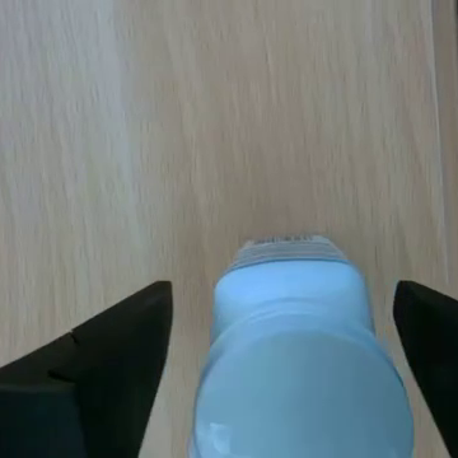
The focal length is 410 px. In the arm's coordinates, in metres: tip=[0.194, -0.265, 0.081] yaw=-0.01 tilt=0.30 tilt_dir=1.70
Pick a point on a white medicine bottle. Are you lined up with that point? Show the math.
White medicine bottle: pixel (291, 356)
Spot straight below the gripper: (282, 304)
Gap right in the image ≈ 0.000 m
Gap up in the image ≈ 0.000 m
Image right, in the arm's axes = (cos(yaw), sin(yaw)) = (cos(-0.01), sin(-0.01)) = (1.000, -0.010)
Image up, in the arm's axes = (-sin(yaw), cos(yaw)) = (0.010, 1.000)
Move = gap right · image right + gap up · image up = 0.000 · (1.000, -0.010) + 0.000 · (0.010, 1.000) = (0.000, 0.000) m
Goal = tip + move = (0.194, -0.265) + (0.000, 0.000) = (0.194, -0.265) m
Length of the move = √(0.000² + 0.000²) = 0.000 m
Lined up (within 0.02 m)? 0.000 < 0.02, so yes
